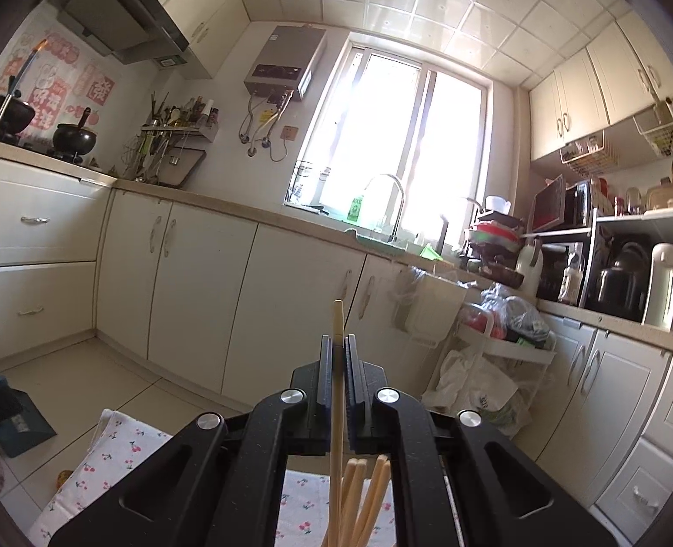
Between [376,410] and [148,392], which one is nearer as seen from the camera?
[376,410]

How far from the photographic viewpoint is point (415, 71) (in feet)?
4.782

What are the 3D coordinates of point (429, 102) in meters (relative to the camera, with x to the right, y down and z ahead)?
(0.628, -1.153, 1.458)

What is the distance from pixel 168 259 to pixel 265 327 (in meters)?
0.450

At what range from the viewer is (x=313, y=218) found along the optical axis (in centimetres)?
139.1

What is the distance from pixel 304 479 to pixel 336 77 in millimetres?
1930

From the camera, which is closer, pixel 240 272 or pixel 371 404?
pixel 371 404

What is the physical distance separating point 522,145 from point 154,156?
7.467 feet

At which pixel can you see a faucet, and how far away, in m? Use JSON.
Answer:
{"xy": [401, 206], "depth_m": 1.386}

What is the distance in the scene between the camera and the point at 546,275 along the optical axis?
3.277 ft

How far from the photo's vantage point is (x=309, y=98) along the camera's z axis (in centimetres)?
135.5

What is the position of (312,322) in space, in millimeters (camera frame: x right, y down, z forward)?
(-80, 162, 873)

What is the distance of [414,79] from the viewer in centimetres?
146.0

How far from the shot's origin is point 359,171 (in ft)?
4.810

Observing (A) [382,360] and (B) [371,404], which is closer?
(B) [371,404]

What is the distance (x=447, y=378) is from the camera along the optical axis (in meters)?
0.703

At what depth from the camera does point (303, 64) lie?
1.171 metres

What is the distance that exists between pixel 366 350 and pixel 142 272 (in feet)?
2.980

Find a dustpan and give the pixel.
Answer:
(13, 419)
